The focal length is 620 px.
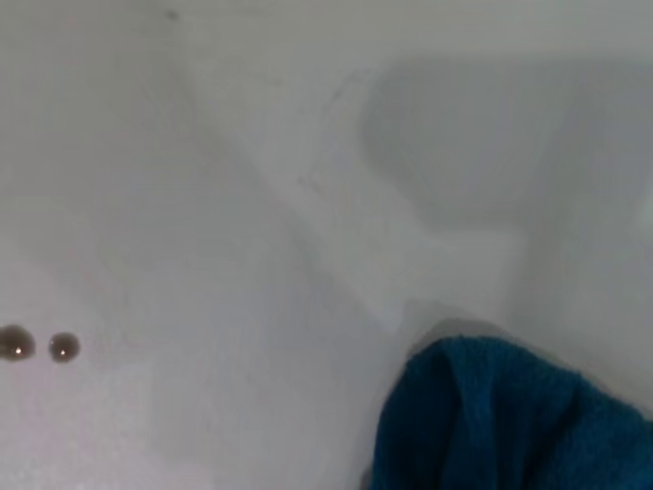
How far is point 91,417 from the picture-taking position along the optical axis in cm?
18.1

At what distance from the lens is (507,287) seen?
206 millimetres

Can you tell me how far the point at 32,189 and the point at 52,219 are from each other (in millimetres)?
10

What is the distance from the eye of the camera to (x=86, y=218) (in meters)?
0.182

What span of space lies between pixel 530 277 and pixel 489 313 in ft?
0.063

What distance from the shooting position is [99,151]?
0.182 meters

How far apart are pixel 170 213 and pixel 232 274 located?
0.084 feet

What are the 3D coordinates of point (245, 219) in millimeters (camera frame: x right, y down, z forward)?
(-27, -8, 188)

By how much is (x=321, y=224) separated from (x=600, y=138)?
10.4 centimetres

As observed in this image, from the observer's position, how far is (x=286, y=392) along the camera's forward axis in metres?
0.191

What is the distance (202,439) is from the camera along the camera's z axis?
0.186 m

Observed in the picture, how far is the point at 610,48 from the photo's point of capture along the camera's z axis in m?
0.219

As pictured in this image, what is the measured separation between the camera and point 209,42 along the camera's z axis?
190mm

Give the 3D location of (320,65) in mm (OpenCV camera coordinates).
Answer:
(-4, -58, 198)

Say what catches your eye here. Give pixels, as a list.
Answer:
- rag [490, 419]
